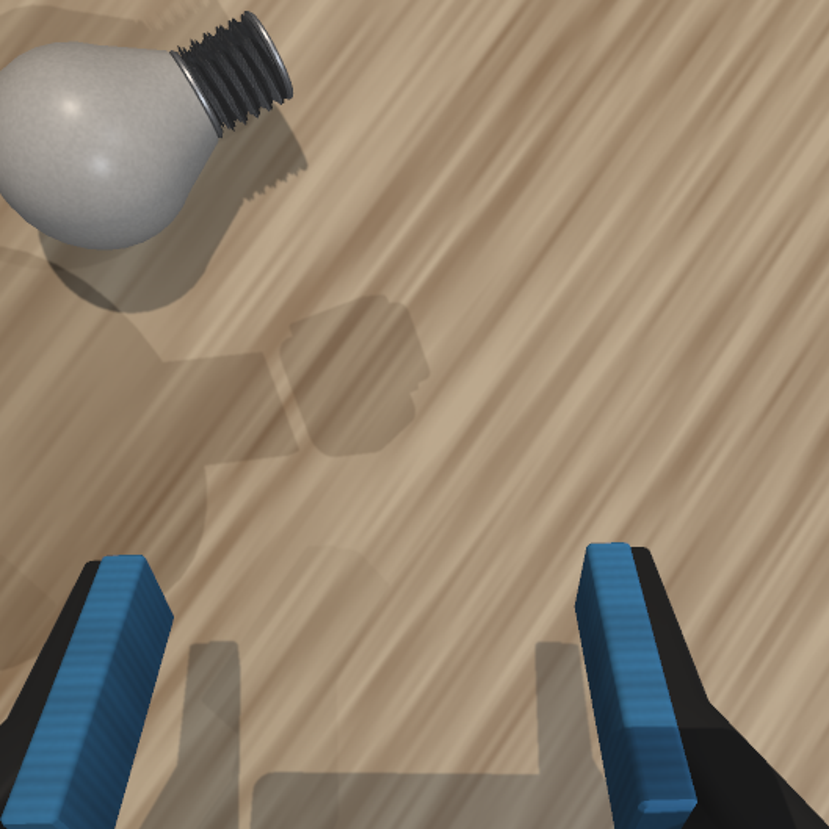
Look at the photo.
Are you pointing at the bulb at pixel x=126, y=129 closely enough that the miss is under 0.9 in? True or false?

false

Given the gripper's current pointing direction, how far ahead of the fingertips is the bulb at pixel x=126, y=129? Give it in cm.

Looks like 6.2 cm.

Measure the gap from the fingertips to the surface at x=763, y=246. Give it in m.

That's about 0.125 m.

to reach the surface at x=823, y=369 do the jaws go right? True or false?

true

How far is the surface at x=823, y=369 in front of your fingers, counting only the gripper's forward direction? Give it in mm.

Roughly 71 mm.

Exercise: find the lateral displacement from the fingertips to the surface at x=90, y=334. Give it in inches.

Close to 2.4 in left.

